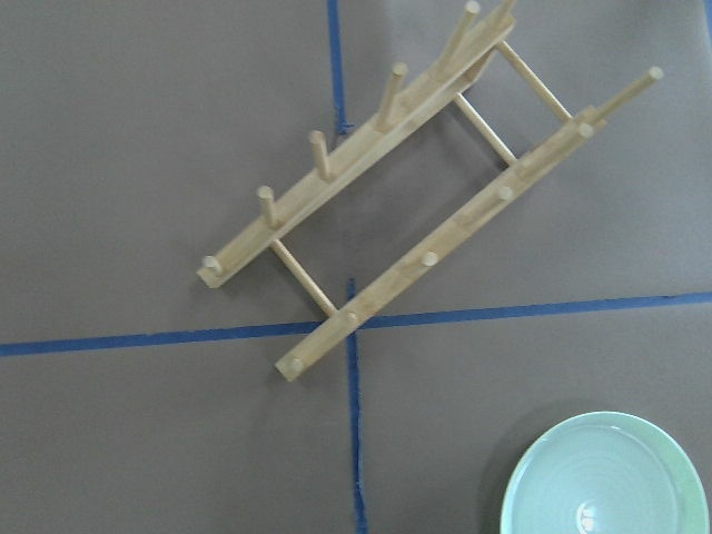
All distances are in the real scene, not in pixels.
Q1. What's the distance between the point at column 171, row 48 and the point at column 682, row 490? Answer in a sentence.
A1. From the point at column 171, row 48 to the point at column 682, row 490 it is 60.1 cm.

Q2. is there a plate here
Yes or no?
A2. Yes

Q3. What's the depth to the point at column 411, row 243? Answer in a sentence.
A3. By my estimate, the point at column 411, row 243 is 46.2 cm from the camera.

